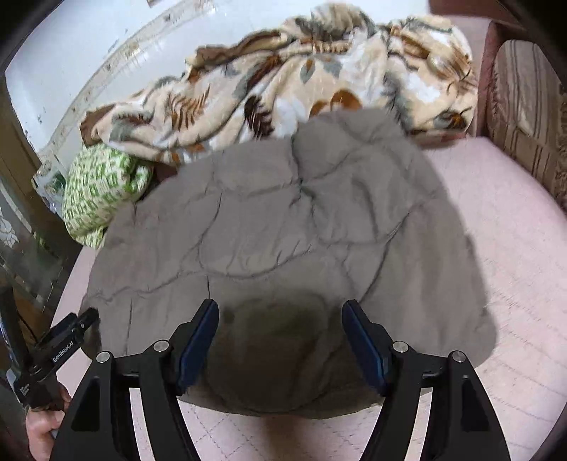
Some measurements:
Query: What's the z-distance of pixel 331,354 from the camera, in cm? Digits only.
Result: 11.7
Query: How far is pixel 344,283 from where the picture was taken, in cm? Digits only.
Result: 13.8
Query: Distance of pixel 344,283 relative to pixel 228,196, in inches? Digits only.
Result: 5.0
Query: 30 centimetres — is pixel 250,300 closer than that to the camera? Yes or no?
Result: Yes
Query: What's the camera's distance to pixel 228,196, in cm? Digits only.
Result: 19.3
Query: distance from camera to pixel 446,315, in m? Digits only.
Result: 0.102
